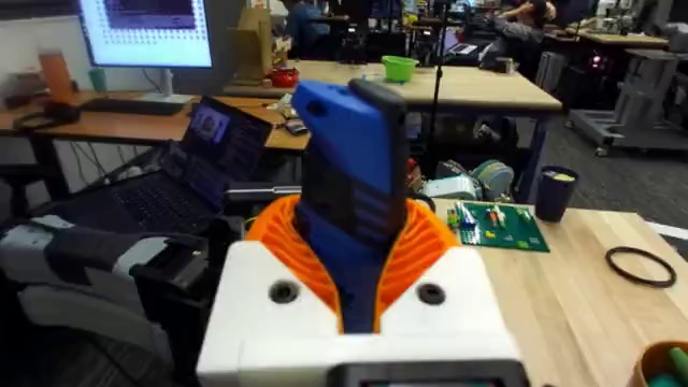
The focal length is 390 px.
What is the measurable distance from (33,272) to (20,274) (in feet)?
0.076

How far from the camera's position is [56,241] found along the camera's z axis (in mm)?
375

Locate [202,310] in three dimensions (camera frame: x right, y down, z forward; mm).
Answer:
(-106, 89, 284)

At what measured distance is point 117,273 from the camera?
0.338 meters

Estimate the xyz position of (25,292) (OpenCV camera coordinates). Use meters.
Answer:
(-0.345, 0.112, 0.418)

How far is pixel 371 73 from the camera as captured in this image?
2.221m

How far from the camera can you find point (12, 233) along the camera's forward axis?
40.0cm

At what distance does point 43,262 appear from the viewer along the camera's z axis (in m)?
0.378

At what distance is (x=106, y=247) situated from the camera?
0.356 metres

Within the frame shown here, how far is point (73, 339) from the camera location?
144.8 centimetres

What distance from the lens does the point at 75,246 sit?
36.5 centimetres

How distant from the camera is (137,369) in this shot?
4.257ft

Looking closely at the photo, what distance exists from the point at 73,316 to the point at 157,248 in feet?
0.539

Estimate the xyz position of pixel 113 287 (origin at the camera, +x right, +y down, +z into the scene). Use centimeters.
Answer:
(-21.0, 8.9, 35.1)
